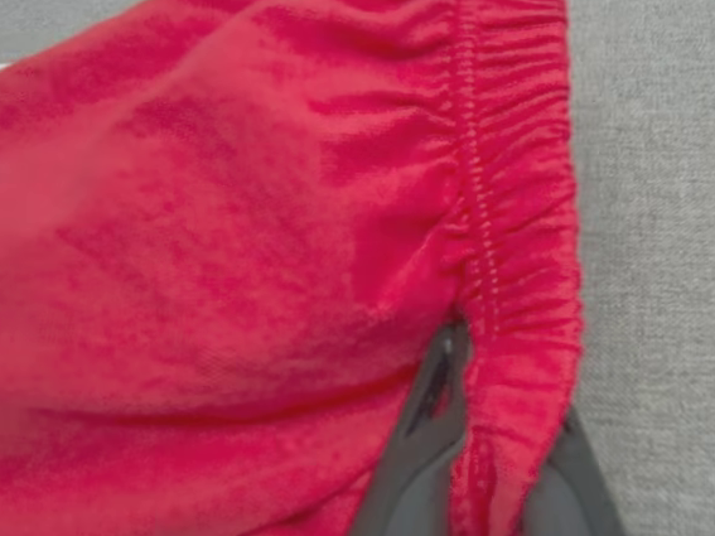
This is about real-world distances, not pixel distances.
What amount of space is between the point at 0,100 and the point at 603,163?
0.488 ft

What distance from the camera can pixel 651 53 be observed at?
16.3 cm

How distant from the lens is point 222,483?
4.35 inches

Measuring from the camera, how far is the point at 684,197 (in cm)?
12.7

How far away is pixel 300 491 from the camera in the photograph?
10.5 centimetres

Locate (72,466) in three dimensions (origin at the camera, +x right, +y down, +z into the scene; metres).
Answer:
(-0.051, 0.036, 0.122)

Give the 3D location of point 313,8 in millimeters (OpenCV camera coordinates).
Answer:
(-8, -49, 121)

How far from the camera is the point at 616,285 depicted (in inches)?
4.62

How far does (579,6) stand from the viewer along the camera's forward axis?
19.0cm

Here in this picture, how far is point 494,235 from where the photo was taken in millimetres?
102

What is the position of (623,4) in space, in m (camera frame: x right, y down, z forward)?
(0.083, -0.083, 0.185)

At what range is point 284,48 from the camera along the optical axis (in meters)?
0.124

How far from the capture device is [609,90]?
0.157 meters

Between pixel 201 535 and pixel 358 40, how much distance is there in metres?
0.092

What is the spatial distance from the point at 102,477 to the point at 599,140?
126 mm
